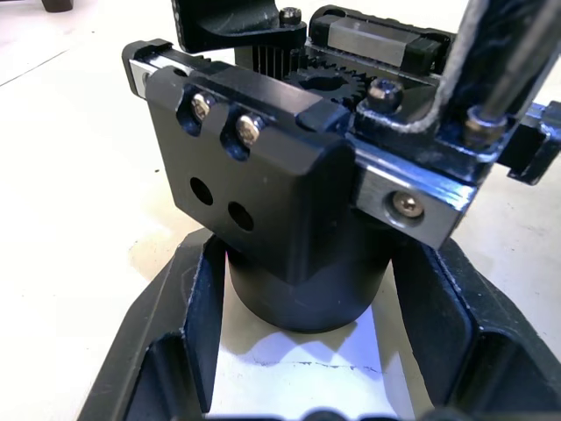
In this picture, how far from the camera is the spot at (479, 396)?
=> Roughly 6.1 cm
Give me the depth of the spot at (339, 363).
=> Roughly 9.0 cm
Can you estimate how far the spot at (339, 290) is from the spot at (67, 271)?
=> Roughly 8.7 cm
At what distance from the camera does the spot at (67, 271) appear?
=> Roughly 11.0 cm
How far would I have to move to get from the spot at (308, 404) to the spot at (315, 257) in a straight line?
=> Roughly 4.3 cm
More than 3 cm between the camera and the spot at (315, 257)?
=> Yes
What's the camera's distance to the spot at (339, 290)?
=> Roughly 8.3 cm
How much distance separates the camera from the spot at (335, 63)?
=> Roughly 7.7 cm
